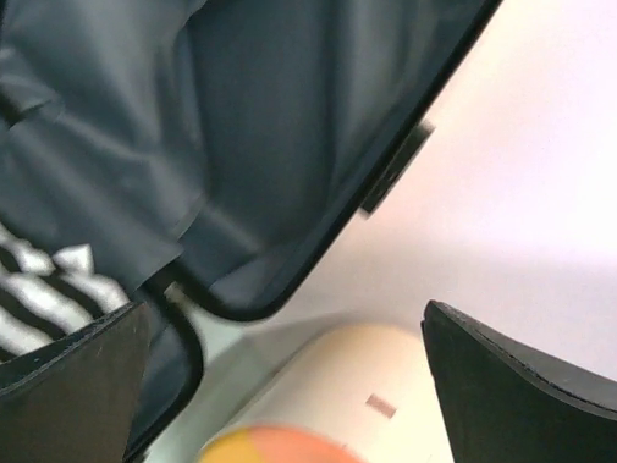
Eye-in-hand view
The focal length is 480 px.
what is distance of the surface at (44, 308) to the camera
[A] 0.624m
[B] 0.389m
[B]

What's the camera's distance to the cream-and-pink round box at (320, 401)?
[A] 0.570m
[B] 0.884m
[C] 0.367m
[C]

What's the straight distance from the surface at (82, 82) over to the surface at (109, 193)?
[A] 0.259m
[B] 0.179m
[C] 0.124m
[C]

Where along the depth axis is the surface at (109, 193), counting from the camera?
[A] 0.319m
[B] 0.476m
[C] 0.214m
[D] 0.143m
[B]

